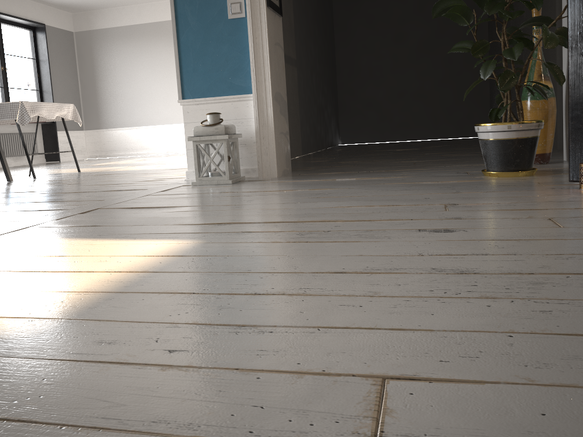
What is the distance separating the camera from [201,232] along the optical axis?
1747 millimetres

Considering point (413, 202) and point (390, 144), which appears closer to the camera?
point (413, 202)

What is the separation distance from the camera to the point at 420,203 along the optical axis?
2042 mm

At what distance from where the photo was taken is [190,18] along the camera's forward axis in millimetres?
3566

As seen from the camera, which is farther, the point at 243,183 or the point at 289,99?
the point at 289,99

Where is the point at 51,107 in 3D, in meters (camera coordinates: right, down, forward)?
(-2.57, -1.19, 5.44)

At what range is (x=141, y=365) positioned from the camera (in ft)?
2.50

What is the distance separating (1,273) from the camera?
4.48 feet

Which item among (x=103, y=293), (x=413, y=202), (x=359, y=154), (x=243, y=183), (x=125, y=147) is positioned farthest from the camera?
(x=125, y=147)

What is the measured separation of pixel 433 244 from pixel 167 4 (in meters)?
9.82

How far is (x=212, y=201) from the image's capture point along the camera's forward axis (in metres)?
2.54

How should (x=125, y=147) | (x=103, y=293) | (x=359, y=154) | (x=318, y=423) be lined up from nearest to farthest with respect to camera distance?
1. (x=318, y=423)
2. (x=103, y=293)
3. (x=359, y=154)
4. (x=125, y=147)

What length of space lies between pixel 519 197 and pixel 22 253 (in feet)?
5.96

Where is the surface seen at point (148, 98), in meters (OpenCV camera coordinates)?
(-2.89, -2.42, 10.21)

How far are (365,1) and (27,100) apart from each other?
50671mm

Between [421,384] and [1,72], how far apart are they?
1005 cm

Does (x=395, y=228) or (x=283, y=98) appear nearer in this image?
(x=395, y=228)

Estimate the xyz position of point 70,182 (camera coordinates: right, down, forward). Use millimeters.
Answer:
(-1932, -321, 4482)

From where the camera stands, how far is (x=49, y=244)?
1.72 meters

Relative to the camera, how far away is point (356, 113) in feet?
30.5

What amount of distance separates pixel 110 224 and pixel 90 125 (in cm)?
949

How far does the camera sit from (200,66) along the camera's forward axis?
142 inches

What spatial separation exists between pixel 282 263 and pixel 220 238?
42cm
